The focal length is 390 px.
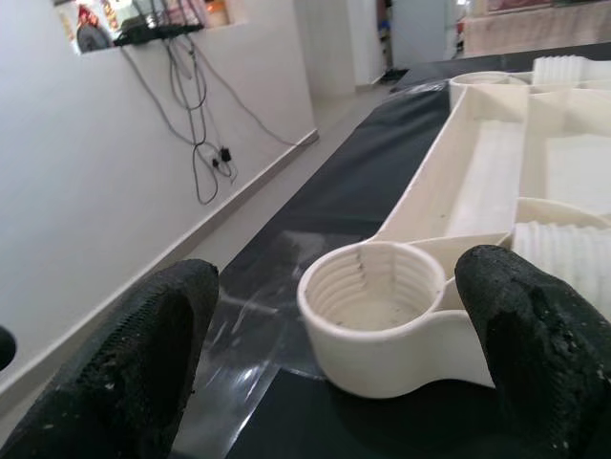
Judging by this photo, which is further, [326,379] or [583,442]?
[326,379]

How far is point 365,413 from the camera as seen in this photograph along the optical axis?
183 millimetres

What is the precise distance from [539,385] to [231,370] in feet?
0.601

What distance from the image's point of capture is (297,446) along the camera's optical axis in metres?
0.179

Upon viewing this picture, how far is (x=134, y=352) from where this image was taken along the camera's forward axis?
0.210ft

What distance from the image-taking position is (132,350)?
64mm

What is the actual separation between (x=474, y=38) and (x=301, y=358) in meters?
1.169

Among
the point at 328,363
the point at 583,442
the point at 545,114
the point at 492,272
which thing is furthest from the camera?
the point at 545,114

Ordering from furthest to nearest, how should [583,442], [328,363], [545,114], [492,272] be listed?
[545,114] > [328,363] > [492,272] > [583,442]

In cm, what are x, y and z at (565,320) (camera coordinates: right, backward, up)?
(4.3, -6.5, -1.5)

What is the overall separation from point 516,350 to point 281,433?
144mm

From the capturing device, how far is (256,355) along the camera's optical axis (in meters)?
0.227

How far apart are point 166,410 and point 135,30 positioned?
4.377 feet

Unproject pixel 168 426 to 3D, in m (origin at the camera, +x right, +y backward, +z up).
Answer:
(-0.026, -0.072, -0.036)

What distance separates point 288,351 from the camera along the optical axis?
22.4 centimetres

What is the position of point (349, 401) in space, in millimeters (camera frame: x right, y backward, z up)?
(21, -191, -83)

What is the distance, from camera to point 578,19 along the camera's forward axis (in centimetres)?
99.2

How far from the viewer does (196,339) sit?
8.2 cm

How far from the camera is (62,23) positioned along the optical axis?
3.253ft

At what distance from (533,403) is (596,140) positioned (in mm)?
388

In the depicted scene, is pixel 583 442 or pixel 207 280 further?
pixel 207 280

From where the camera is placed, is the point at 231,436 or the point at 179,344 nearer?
the point at 179,344

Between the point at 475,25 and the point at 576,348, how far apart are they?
49.18 inches
